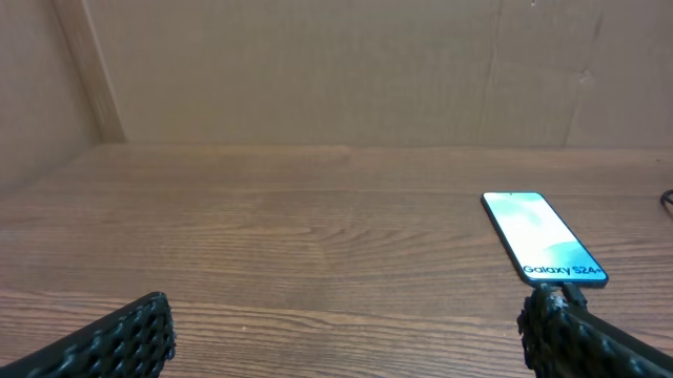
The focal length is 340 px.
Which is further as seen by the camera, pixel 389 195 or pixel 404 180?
pixel 404 180

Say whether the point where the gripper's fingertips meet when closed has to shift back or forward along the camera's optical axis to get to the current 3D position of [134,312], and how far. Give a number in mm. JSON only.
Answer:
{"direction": "back", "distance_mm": 18}

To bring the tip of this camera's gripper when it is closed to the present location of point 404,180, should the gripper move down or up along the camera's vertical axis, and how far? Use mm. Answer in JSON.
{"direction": "up", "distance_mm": 48}

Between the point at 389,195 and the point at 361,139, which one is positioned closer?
the point at 389,195

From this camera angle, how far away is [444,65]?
0.54 meters

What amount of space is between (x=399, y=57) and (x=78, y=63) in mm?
571

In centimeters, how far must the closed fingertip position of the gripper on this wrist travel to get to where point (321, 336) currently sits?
20.4

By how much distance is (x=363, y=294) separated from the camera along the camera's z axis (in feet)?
1.03

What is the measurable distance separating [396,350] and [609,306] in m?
0.19

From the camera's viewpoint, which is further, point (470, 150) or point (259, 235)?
point (470, 150)

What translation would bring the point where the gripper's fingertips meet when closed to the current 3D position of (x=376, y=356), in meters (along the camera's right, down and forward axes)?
(0.031, 0.095, 0.167)

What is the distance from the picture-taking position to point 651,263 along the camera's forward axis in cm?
33.7

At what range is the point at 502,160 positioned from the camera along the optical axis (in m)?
0.55

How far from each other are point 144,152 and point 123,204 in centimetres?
19.2

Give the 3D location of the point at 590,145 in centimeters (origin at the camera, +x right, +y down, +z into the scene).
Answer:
(43.1, -7.5, 57.7)

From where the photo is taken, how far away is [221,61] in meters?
0.58

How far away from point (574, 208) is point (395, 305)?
28.3 cm

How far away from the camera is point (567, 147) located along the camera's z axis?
577mm

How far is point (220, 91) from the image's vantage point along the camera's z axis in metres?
0.60

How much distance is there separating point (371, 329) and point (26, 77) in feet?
2.18

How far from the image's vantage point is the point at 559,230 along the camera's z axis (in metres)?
0.37

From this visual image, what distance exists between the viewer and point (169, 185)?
51.6cm

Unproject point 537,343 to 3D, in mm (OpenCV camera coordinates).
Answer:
(51, 40, 87)

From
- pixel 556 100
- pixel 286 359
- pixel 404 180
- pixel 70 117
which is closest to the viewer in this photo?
pixel 286 359

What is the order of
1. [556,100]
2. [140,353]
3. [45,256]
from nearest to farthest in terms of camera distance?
[140,353] → [45,256] → [556,100]

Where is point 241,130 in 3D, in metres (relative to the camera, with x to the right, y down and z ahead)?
(-0.179, -0.110, 0.636)

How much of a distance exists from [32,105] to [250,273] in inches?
20.49
